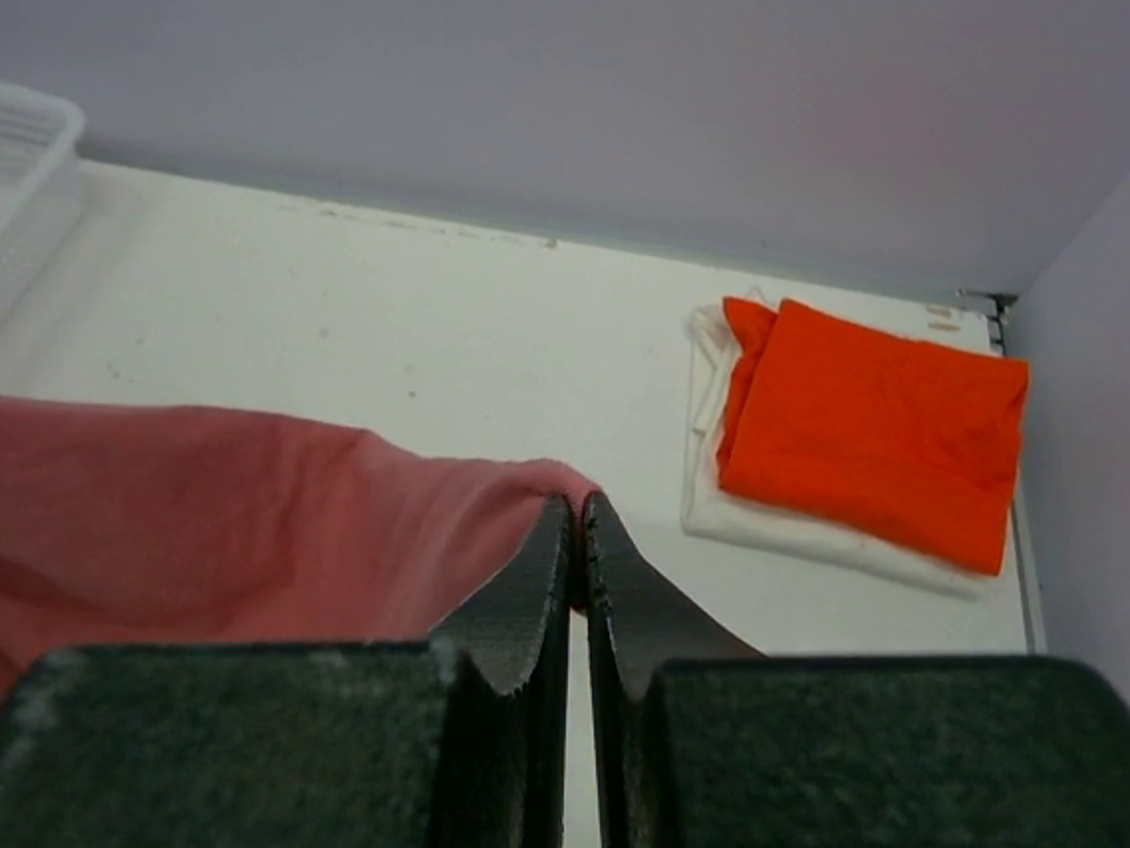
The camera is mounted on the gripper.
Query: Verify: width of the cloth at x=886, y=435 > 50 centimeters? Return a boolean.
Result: False
